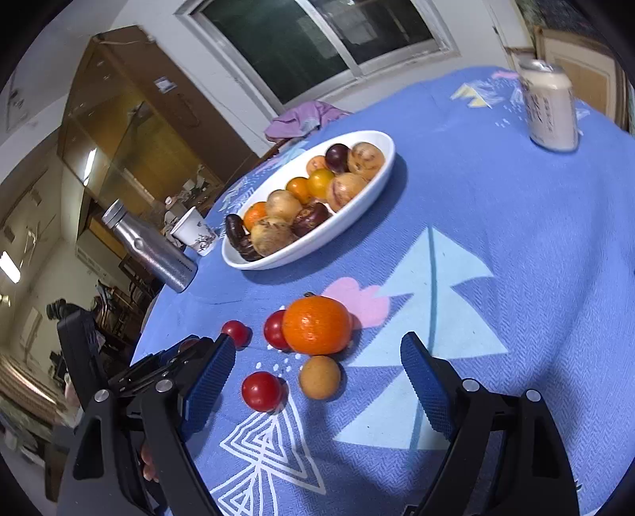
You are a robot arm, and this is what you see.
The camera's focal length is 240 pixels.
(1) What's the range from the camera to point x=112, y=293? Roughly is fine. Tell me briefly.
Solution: Point x=112, y=293 has a depth from the camera of 109 in.
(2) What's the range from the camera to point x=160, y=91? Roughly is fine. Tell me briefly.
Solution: Point x=160, y=91 has a depth from the camera of 32 in.
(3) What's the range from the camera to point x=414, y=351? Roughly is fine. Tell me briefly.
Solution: Point x=414, y=351 has a depth from the camera of 4 in.
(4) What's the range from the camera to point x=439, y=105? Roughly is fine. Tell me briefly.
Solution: Point x=439, y=105 has a depth from the camera of 12 in.
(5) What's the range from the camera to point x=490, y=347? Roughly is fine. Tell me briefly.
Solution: Point x=490, y=347 has a depth from the camera of 4 in.
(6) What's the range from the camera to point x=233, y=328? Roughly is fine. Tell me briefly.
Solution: Point x=233, y=328 has a depth from the camera of 8 in.
